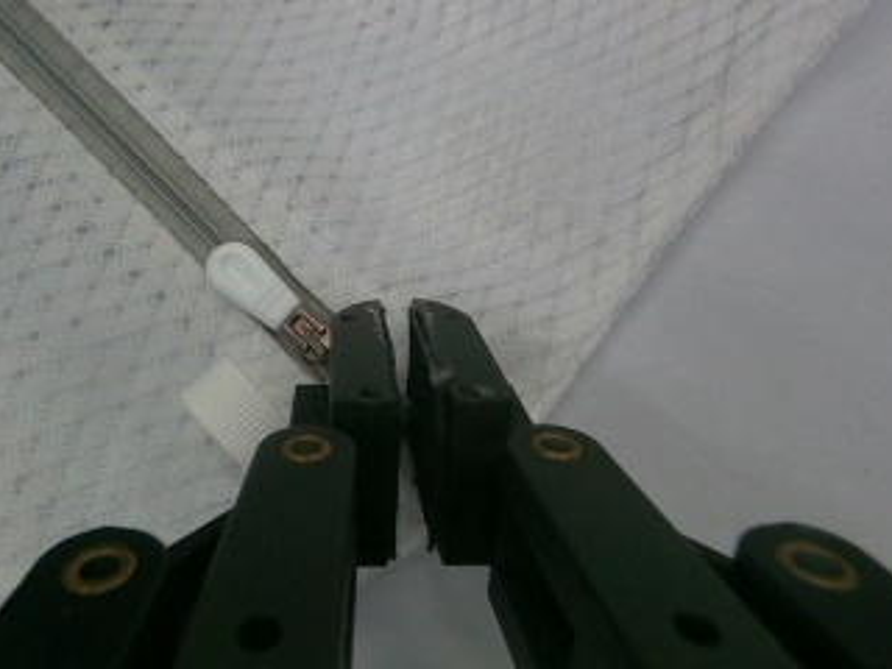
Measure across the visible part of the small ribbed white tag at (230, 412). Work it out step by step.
Physical span ≈ 1.1 cm
Opposite edges: (211, 432), (256, 387)
Apparent span = √((256 - 211)² + (432 - 387)²) = 64 px
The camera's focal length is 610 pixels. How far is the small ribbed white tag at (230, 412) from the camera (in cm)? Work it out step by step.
Distance from the camera = focal length × physical span / apparent span = 610 × 1.1 / 64 = 10.5 cm
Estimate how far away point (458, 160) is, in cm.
13.0
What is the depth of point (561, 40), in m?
0.137
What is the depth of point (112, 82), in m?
0.141
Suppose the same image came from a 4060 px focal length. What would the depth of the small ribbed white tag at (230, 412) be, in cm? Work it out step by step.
Distance from the camera = focal length × physical span / apparent span = 4060 × 1.1 / 64 = 69.8 cm
